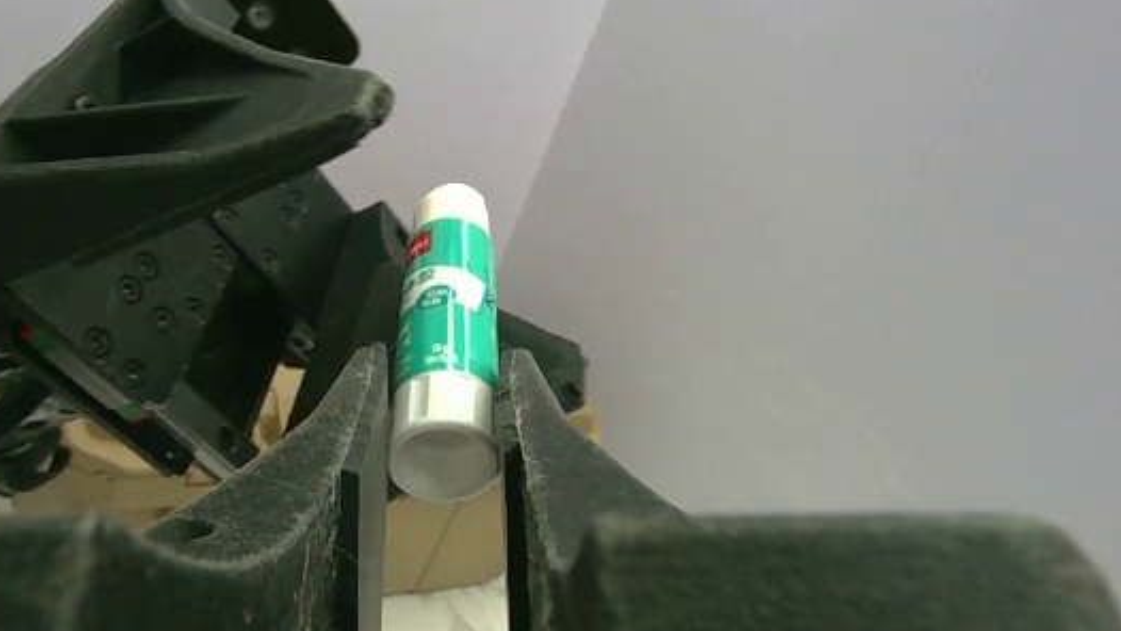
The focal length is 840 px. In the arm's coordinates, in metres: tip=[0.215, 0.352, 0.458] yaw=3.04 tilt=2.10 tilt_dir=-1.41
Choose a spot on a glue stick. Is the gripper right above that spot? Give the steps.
Glue stick: pixel (442, 459)
Spot straight below the gripper: (455, 371)
Gap right in the picture ≈ 0.003 m
Gap up in the picture ≈ -0.015 m
Picture right, in the arm's axes = (cos(yaw), sin(yaw)) = (cos(3.04), sin(3.04)) = (-0.995, 0.101)
Picture up, in the arm's axes = (-sin(yaw), cos(yaw)) = (-0.101, -0.995)
Move = gap right × picture right + gap up × picture up = 0.003 × (-0.995, 0.101) + (-0.015) × (-0.101, -0.995) = (-0.001, 0.015) m
New position = tip + move = (0.215, 0.352) + (-0.001, 0.015) = (0.214, 0.367) m
Distance to move = √((-0.001)² + 0.015²) = 0.015 m
Lined up (within 0.02 m)? 0.015 < 0.02, so yes
